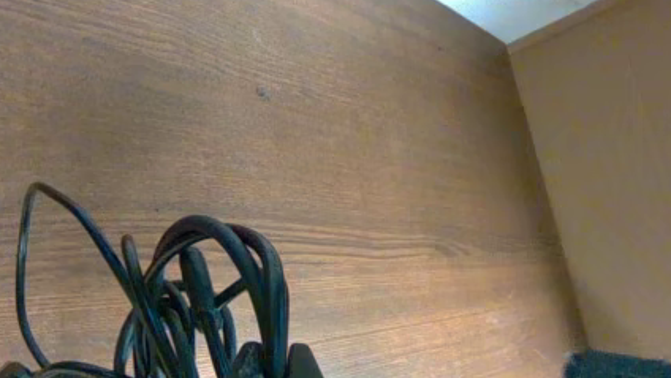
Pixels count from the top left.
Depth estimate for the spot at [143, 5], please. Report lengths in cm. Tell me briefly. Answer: Looking through the camera, the spot at [143, 5] is about 39.8 cm away.
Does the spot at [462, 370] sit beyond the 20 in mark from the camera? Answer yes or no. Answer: yes
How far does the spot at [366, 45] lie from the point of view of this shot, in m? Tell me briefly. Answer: The depth of the spot at [366, 45] is 0.648 m.
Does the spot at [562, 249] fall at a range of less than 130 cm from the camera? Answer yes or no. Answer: yes
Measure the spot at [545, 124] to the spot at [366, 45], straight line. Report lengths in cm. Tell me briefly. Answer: The Euclidean distance from the spot at [545, 124] to the spot at [366, 45] measures 52.2 cm.
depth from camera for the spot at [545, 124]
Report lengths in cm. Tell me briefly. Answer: The spot at [545, 124] has a depth from the camera of 102.2 cm.
